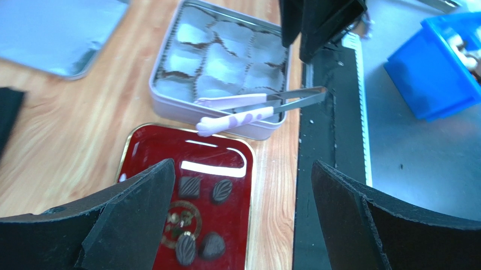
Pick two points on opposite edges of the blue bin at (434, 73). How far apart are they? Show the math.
True size ≈ 17.9 cm
Opposite edges: (432, 17), (432, 120)
Size in pixels = 120 − 17 = 103 px
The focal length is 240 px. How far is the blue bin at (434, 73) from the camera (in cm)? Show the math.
Depth = focal length × true size / size in pixels = 240 × 17.9 / 103 = 41.7 cm
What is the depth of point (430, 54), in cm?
41.0
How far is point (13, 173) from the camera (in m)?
0.276
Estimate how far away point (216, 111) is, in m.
0.310
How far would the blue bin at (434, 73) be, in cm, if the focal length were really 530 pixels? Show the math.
Depth = focal length × true size / size in pixels = 530 × 17.9 / 103 = 92.1 cm
